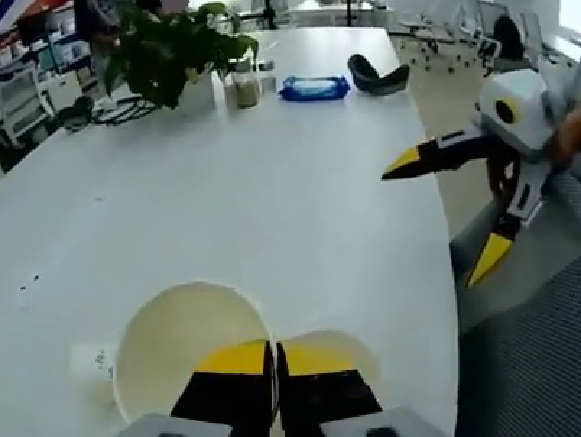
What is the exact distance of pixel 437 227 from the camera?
15.17 inches

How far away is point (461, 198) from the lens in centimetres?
161.7

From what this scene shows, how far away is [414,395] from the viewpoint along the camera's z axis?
0.24 m

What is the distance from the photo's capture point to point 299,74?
2.919 feet

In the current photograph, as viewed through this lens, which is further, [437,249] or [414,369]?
[437,249]

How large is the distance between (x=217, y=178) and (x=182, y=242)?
148 millimetres

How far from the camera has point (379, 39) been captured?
127.1 cm

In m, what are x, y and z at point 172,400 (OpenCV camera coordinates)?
(-0.057, 0.093, 0.126)

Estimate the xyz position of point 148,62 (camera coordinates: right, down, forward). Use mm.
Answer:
(-319, -347, 569)

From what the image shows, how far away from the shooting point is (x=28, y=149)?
193.3cm

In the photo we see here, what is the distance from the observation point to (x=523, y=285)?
26.8 cm

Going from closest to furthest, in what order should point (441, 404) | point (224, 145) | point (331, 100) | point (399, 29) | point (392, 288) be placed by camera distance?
point (441, 404) → point (392, 288) → point (224, 145) → point (331, 100) → point (399, 29)

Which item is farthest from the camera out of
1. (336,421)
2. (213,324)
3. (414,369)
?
(414,369)

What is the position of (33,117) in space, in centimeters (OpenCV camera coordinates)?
(-229.4, -86.0, 190.6)

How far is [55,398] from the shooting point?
0.748 feet

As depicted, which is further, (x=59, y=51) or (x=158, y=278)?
(x=59, y=51)

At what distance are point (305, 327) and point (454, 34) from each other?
432.1 centimetres

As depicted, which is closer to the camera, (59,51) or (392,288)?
(392,288)

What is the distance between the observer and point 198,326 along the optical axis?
0.448ft

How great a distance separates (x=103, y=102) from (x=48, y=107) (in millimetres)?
1913

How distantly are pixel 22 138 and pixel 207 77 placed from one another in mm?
2446

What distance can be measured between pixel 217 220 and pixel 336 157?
23.7 centimetres

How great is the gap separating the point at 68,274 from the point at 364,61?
2.766 feet
